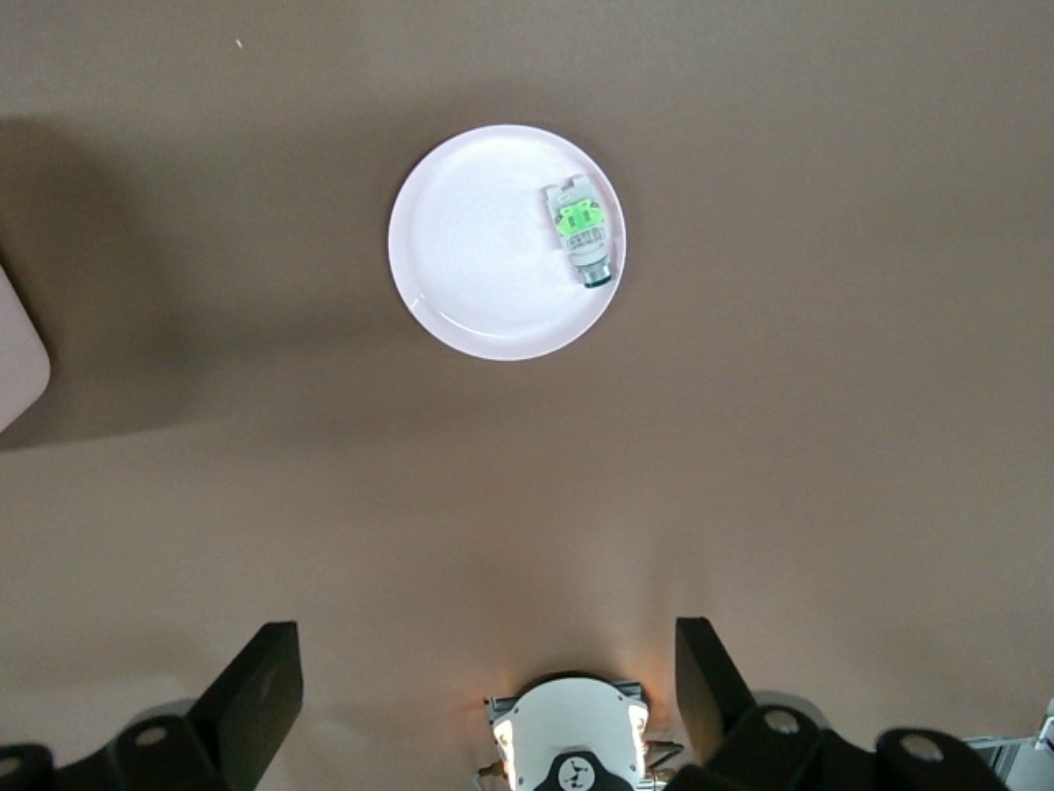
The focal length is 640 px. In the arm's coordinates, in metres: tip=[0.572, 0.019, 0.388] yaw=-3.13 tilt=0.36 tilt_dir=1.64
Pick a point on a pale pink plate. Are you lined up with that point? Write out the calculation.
Pale pink plate: pixel (480, 266)
Where the gripper would land: (499, 252)
Gap right in the image ≈ -0.016 m
Gap up in the image ≈ -0.010 m
Image right, in the arm's axes = (cos(yaw), sin(yaw)) = (cos(-3.13), sin(-3.13)) = (-1.000, -0.012)
Image up, in the arm's axes = (-sin(yaw), cos(yaw)) = (0.012, -1.000)
Move = gap right * image right + gap up * image up = -0.016 * (-1.000, -0.012) + (-0.010) * (0.012, -1.000) = (0.016, 0.010) m
Goal = tip + move = (0.572, 0.019) + (0.016, 0.010) = (0.588, 0.029) m
Distance to move = sqrt(0.016^2 + 0.010^2) = 0.019 m
Lined up (within 0.02 m)? 0.019 < 0.02, so yes
